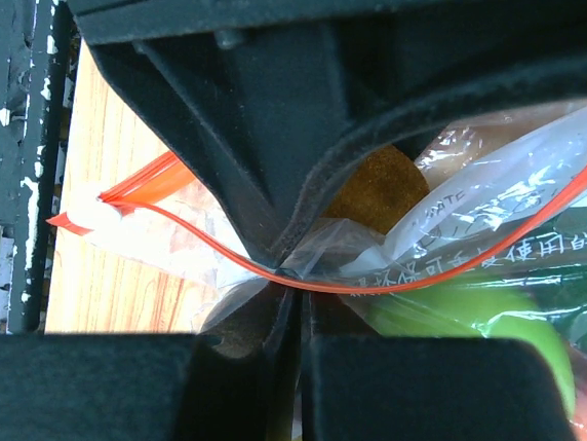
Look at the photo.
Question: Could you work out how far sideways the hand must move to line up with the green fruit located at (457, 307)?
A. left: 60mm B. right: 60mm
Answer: B

